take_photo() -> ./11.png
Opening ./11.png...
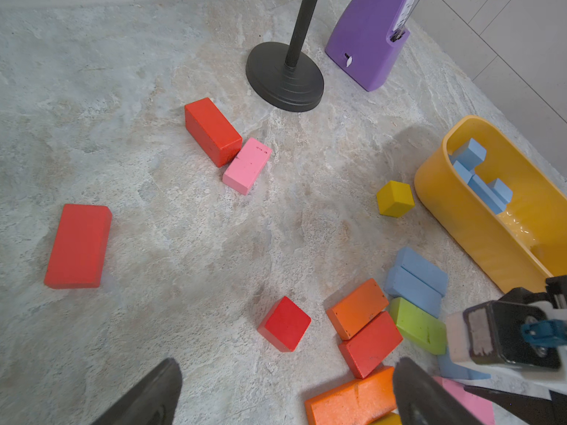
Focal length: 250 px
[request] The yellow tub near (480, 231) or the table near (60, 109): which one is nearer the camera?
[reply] the table
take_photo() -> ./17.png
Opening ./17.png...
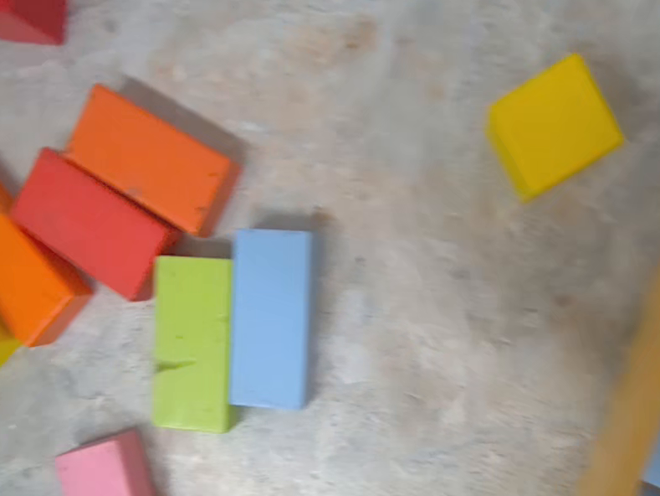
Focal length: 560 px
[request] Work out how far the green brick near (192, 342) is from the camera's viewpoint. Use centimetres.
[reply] 21.2 cm
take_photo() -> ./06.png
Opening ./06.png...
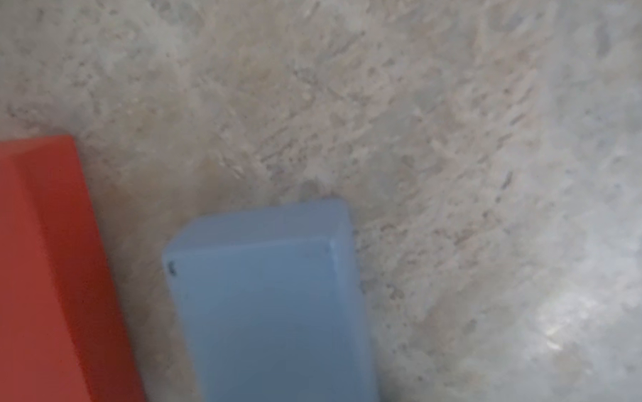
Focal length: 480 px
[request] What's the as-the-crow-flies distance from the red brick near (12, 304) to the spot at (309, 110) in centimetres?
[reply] 5.8 cm
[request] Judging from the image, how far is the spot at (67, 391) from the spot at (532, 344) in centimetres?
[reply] 8.1 cm
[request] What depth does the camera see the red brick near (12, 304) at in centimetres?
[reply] 8.0 cm
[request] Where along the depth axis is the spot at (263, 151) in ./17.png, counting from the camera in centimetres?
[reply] 22.3 cm
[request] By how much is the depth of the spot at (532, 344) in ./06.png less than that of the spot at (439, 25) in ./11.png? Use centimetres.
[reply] 47.1 cm
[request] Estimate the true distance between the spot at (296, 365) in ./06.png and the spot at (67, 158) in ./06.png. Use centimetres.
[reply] 5.0 cm
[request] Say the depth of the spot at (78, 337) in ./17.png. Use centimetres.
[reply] 23.9 cm
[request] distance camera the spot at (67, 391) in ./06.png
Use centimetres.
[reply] 8.5 cm
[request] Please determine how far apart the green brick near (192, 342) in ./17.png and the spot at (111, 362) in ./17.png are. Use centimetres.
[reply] 4.6 cm
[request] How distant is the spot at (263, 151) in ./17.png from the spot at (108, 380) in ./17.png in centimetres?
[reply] 10.8 cm
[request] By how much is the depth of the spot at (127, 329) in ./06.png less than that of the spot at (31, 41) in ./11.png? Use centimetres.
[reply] 16.6 cm
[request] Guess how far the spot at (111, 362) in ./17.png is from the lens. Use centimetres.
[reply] 23.5 cm
